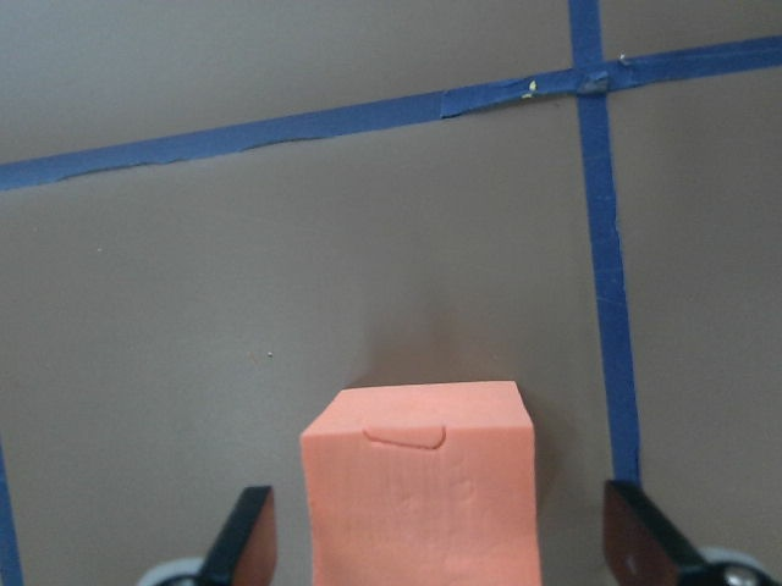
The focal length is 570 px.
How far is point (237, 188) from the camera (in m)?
0.203
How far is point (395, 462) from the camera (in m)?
0.140
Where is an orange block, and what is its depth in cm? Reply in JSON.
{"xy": [419, 470], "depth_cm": 13.9}
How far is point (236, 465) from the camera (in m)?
0.210
